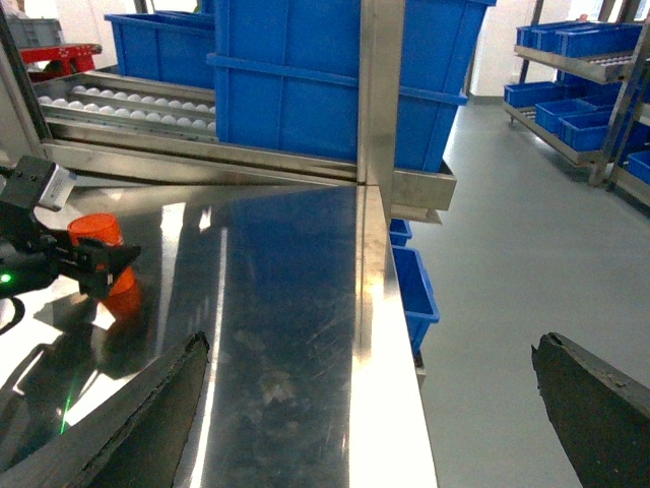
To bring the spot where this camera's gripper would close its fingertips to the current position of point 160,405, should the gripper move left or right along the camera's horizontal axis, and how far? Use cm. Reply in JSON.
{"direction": "left", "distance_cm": 4.3}

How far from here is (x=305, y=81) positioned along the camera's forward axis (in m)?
0.742

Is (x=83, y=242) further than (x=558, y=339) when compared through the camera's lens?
Yes

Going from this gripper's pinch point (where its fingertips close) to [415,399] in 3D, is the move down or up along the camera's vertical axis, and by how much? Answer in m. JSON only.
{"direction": "down", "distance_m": 0.098}

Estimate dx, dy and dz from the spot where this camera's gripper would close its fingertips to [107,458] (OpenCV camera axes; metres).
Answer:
(-0.046, 0.011, -0.035)

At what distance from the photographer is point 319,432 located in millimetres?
310

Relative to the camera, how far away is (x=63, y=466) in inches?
2.47

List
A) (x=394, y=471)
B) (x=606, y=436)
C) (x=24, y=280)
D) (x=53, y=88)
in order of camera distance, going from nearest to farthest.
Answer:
(x=606, y=436), (x=394, y=471), (x=24, y=280), (x=53, y=88)

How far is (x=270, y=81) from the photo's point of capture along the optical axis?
748 mm

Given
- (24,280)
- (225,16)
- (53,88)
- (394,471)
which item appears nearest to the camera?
(394,471)

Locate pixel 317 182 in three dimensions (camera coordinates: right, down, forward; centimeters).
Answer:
(-2.9, -13.2, 76.1)

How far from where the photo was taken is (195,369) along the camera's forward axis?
0.097 metres

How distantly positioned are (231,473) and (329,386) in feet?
0.335

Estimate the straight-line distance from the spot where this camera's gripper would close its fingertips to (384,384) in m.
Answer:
0.267

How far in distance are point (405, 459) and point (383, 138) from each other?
1.750 ft

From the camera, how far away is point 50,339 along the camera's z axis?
0.396 m

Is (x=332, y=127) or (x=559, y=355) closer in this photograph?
(x=559, y=355)

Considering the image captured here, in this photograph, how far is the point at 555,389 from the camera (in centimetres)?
9.1

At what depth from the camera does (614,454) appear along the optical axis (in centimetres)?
7.5

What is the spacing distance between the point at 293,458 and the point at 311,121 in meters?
0.633

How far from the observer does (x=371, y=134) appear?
0.695m

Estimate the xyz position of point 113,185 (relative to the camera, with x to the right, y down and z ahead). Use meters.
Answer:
(-0.432, -0.134, 0.799)

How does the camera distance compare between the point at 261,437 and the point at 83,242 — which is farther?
the point at 83,242

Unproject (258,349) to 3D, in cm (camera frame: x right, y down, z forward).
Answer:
(-7.0, 9.0, 38.6)

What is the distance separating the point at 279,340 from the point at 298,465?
0.131m

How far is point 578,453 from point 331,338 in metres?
0.322

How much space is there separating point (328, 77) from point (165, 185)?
0.367m
